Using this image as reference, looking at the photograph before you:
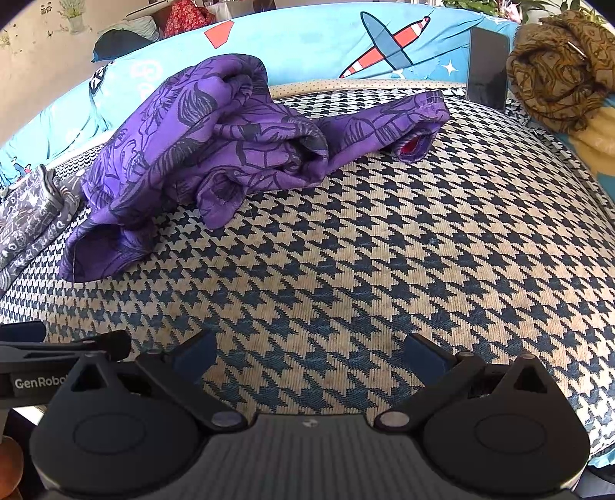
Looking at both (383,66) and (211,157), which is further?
(383,66)

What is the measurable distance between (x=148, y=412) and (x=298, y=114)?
0.239 meters

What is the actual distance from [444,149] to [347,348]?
242 mm

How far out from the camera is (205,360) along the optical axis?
0.113m

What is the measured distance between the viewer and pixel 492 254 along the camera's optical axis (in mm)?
179

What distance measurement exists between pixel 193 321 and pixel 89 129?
2.228 ft

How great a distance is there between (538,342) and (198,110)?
0.908 ft

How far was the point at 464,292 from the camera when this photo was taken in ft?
0.544

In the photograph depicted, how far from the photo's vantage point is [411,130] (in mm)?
232

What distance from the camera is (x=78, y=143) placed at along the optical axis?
1.687 ft

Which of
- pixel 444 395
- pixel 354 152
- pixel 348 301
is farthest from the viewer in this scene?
pixel 354 152

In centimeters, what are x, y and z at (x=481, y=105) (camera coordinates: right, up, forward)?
(29.0, 27.3, 36.3)

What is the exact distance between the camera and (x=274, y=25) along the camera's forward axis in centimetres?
37.4

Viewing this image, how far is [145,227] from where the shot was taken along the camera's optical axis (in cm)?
23.5

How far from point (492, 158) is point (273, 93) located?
36.6cm

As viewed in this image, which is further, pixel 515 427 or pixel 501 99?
pixel 501 99

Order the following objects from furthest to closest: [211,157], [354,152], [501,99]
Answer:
1. [501,99]
2. [354,152]
3. [211,157]

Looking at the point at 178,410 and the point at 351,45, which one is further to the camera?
the point at 351,45

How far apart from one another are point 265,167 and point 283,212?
1.69 inches

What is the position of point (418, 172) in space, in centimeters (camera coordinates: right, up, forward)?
(10.3, 8.9, 24.8)

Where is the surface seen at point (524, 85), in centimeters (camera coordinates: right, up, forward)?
(26.8, 22.5, 22.5)

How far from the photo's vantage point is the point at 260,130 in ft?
0.654

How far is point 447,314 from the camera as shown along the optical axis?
0.160 meters
